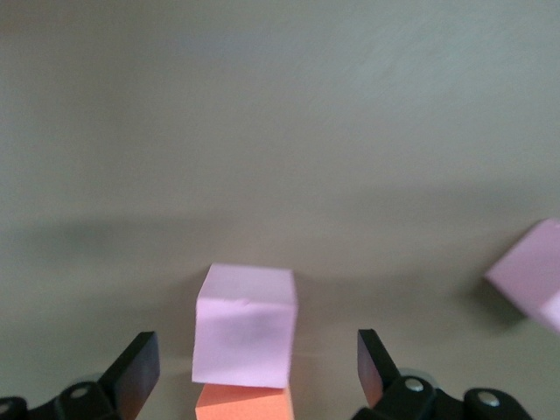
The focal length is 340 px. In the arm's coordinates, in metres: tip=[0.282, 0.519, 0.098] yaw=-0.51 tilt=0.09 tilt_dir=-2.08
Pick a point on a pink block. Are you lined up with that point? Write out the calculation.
Pink block: pixel (246, 325)
Spot straight below the gripper: (263, 297)
Gap right in the image ≈ -0.010 m
Gap up in the image ≈ -0.015 m
Image right, in the arm's axes = (cos(yaw), sin(yaw)) = (cos(-0.51), sin(-0.51)) = (0.873, -0.488)
Image up, in the arm's axes = (-sin(yaw), cos(yaw)) = (0.488, 0.873)
Move = gap right × image right + gap up × image up = -0.010 × (0.873, -0.488) + (-0.015) × (0.488, 0.873) = (-0.016, -0.008) m
Goal = tip + move = (0.282, 0.519) + (-0.016, -0.008) = (0.266, 0.511) m
Distance to move = √((-0.016)² + (-0.008)²) = 0.018 m
Lined up (within 0.02 m)? 0.018 < 0.02, so yes
